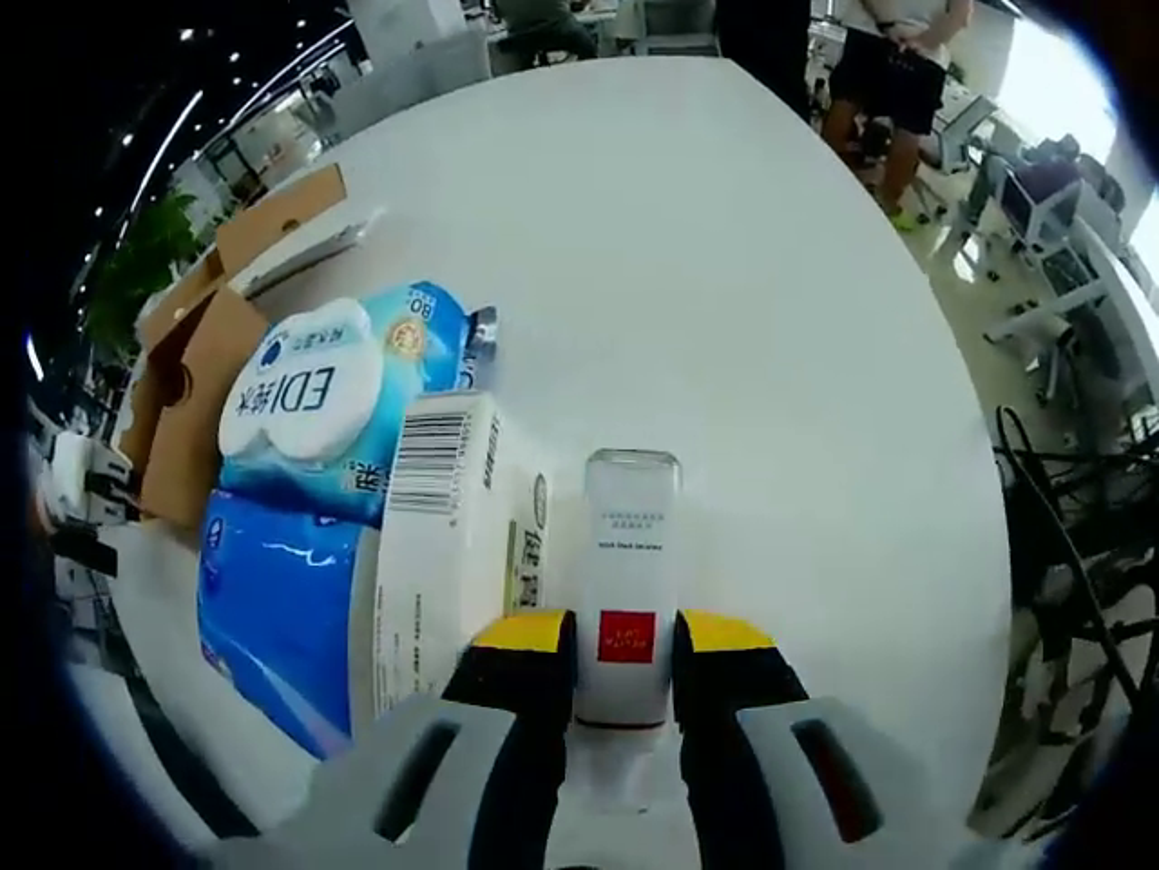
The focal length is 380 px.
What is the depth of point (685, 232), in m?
0.190
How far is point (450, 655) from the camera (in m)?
0.082
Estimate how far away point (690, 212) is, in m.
0.197
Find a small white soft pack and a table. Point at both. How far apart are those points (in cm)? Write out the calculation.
Small white soft pack: at (629, 526), depth: about 10.4 cm
Table: at (725, 272), depth: about 17.6 cm
Offset in the image plane: about 12.4 cm
Depth offset = 17.6 - 10.4 = 7.2 cm
Total distance = sqrt(offset in the image plane^2 + depth offset^2) = sqrt(12.4^2 + 7.2^2) = 14.3 cm
